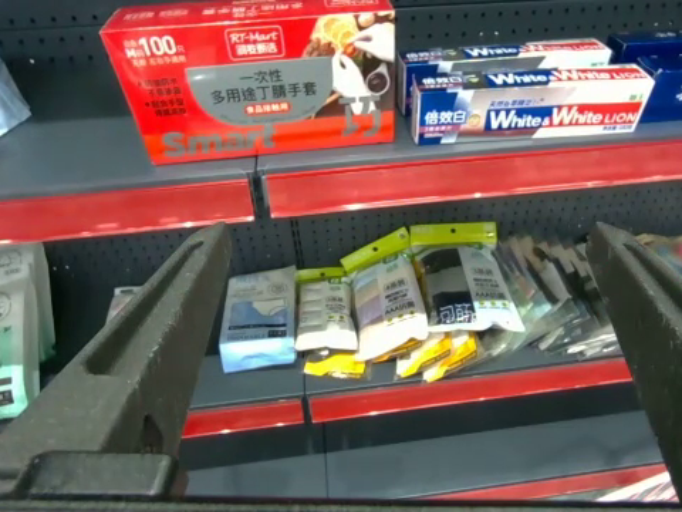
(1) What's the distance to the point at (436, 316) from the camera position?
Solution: 68.8 cm
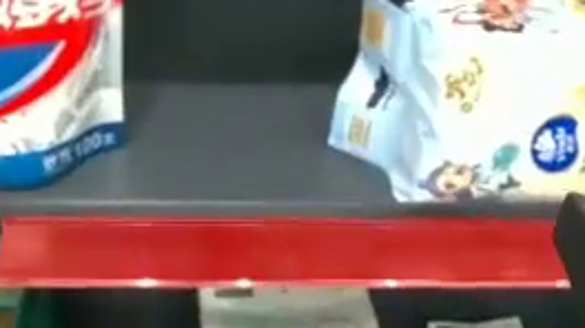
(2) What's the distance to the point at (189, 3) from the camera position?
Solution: 59.1 cm
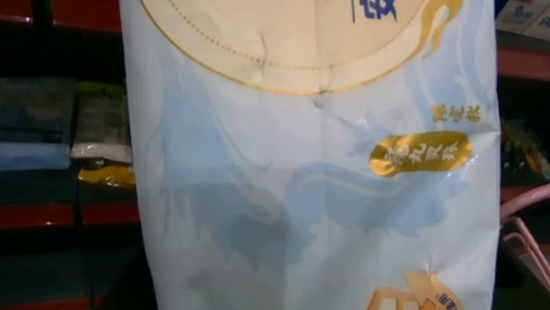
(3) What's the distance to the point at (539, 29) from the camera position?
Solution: 60.0 cm
